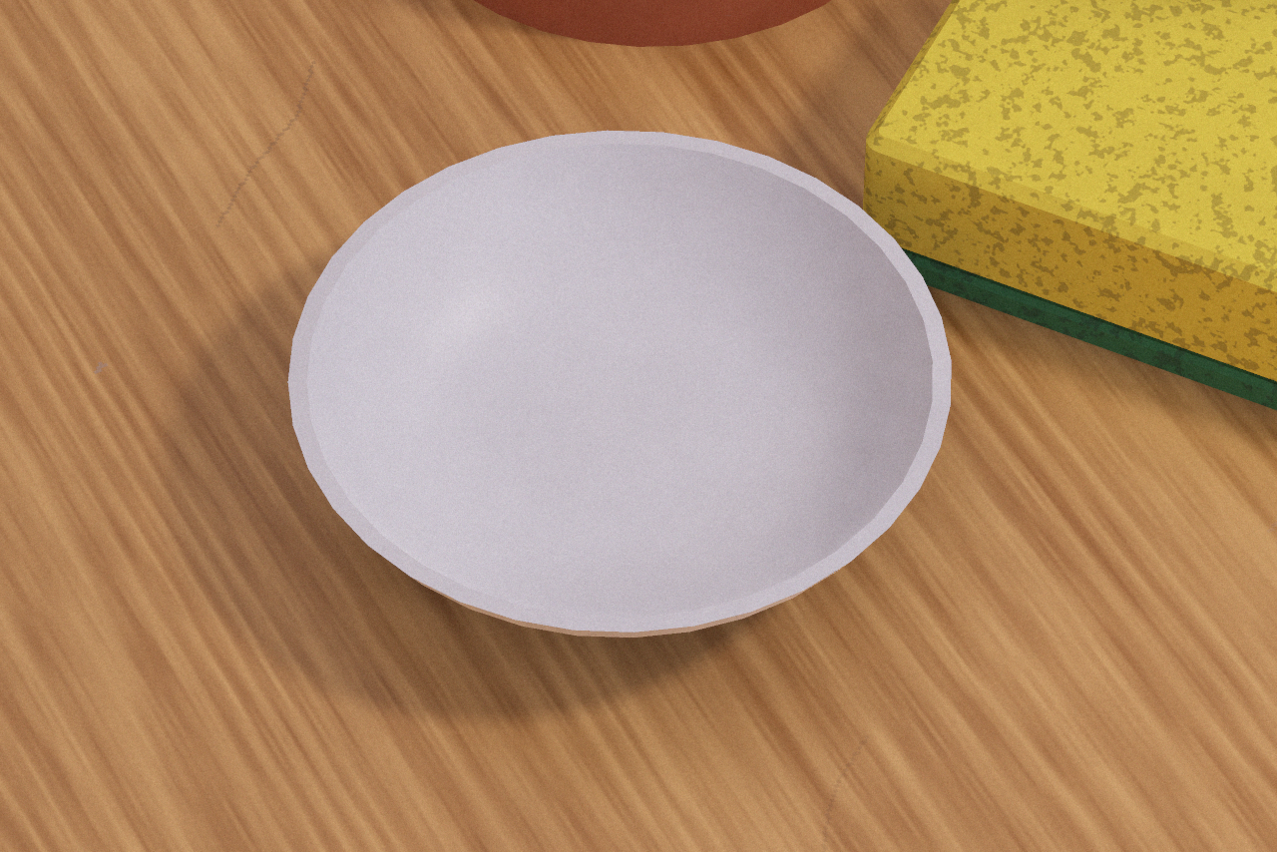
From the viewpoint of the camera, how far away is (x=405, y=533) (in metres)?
0.828

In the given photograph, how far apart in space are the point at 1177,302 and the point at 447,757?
14.4cm

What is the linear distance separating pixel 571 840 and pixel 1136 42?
17.4 cm

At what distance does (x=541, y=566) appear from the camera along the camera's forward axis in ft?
2.739

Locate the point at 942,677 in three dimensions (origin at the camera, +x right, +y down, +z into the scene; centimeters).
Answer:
(4.8, 4.0, 82.5)

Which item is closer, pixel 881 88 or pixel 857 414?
pixel 857 414

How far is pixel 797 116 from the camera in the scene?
0.905 m

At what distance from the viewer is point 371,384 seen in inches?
33.44

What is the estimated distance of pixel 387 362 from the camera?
0.854 meters

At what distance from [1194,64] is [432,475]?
146mm

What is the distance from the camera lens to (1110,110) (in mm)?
863

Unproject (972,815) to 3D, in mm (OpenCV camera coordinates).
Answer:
(52, 61, 808)

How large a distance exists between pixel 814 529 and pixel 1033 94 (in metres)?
0.087

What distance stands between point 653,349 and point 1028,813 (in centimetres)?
10.9

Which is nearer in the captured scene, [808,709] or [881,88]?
[808,709]

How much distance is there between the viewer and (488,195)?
0.866 meters

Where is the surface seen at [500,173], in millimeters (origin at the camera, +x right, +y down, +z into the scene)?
(-23, -42, 866)

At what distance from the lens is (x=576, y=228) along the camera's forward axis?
2.857ft

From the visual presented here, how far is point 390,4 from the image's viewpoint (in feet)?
3.028

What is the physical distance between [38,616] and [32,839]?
4.4 cm
